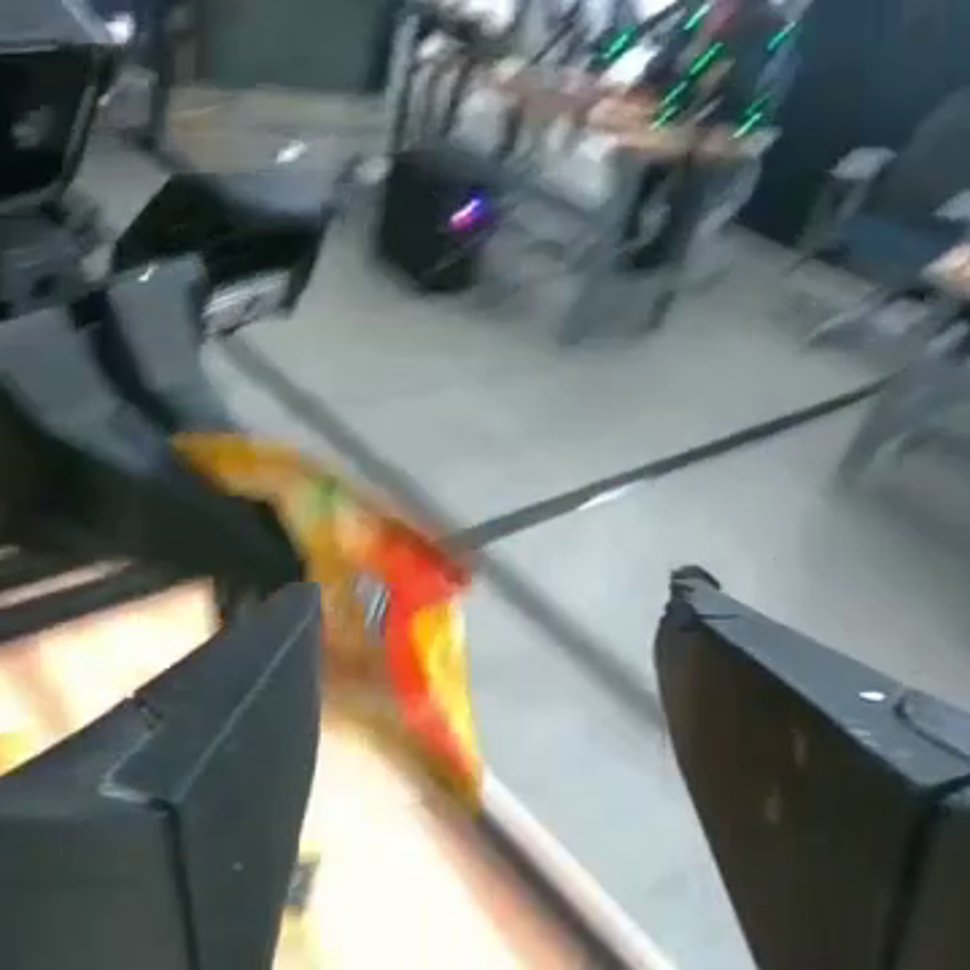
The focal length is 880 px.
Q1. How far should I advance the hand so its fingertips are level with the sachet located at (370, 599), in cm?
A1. 5.6 centimeters from the fingertips.

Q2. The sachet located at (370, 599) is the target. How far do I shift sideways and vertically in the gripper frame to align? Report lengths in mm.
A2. It's 21 millimeters to the left and 27 millimeters down in the gripper's frame.

